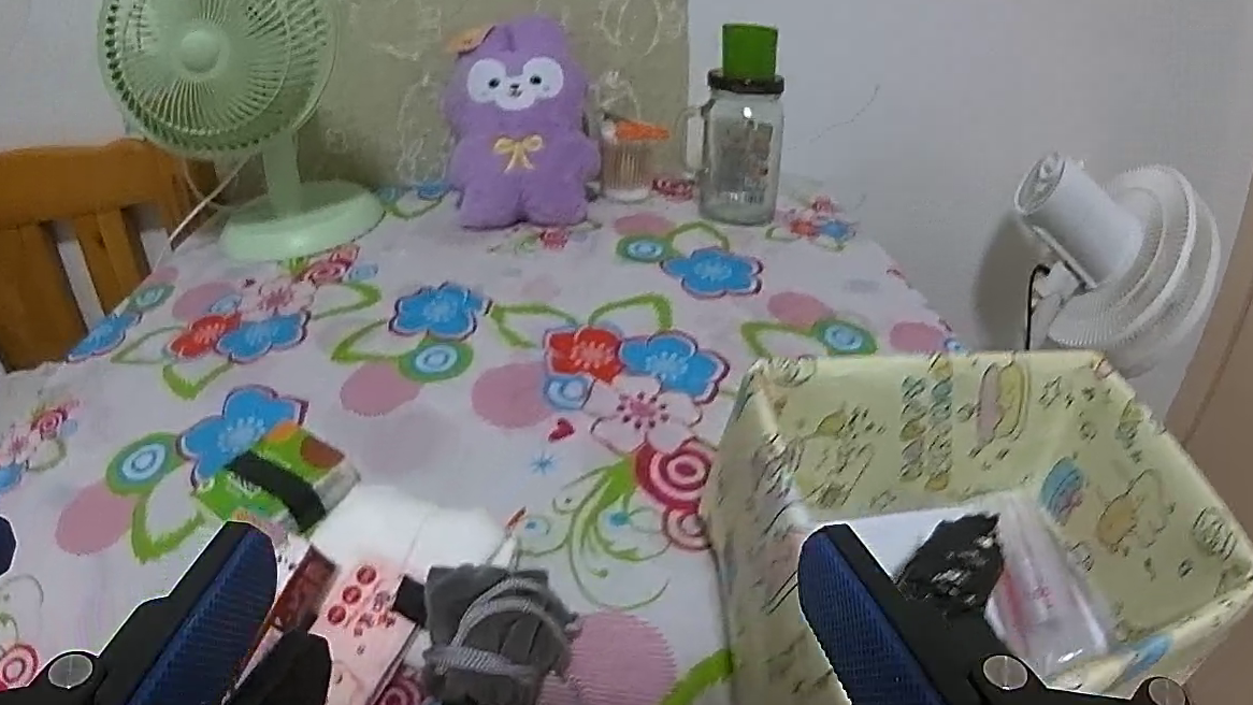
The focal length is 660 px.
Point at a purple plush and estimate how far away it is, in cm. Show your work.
Position in the image: (526, 159)
Edge pixels: (451, 128), (584, 116)
Apparent size = sqrt((584 - 451)^2 + (128 - 116)^2) = 134 px
Real size ≈ 12.6 cm
Distance from the camera = focal length * real size / apparent size = 660 * 12.6 / 134 = 62.1 cm
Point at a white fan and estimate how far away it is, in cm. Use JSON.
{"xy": [1105, 300], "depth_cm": 54.9}
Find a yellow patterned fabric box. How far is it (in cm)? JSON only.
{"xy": [823, 441], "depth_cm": 25.2}
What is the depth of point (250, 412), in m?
0.391
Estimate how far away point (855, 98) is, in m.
0.659
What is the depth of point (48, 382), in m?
0.427
